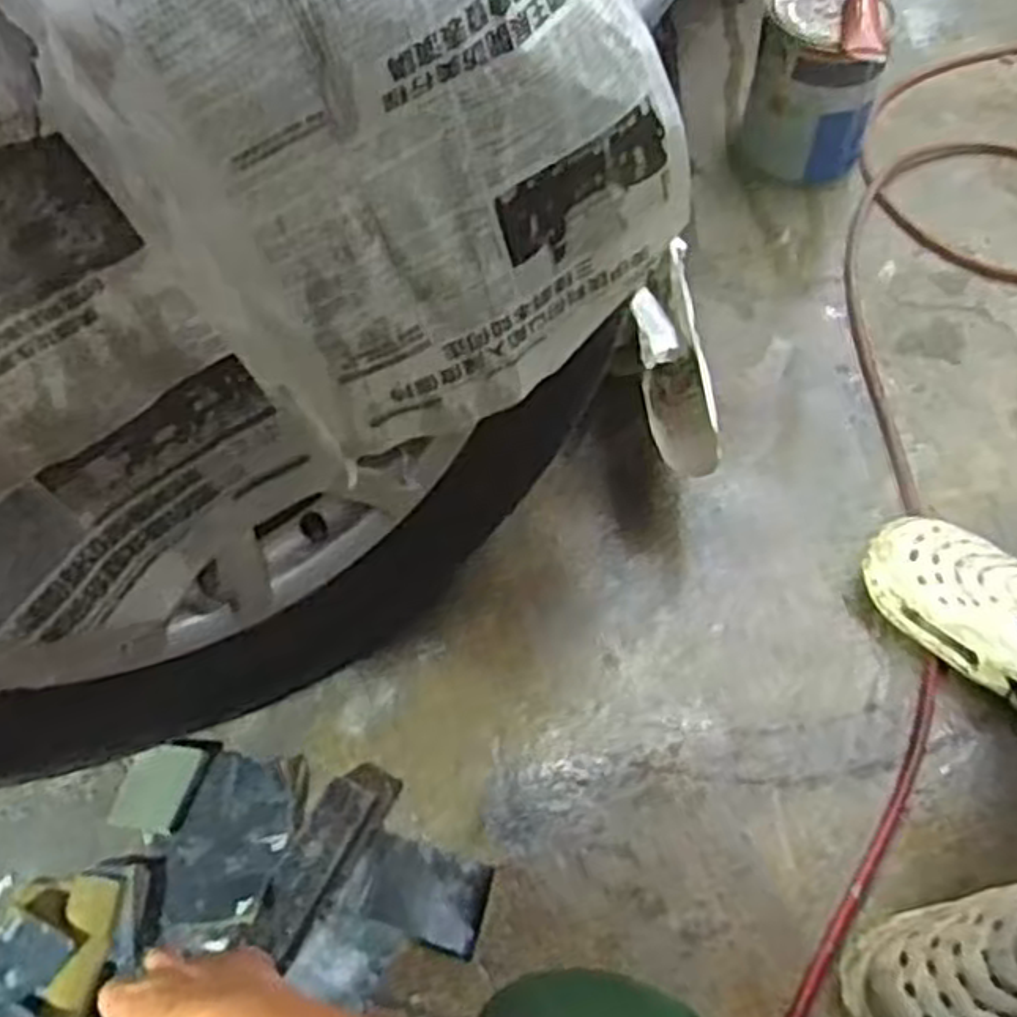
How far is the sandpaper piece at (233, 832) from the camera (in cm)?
88.8
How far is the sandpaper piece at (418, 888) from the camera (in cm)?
86.5
